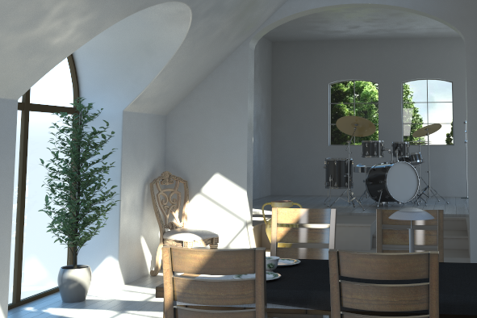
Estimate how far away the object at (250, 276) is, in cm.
379.2
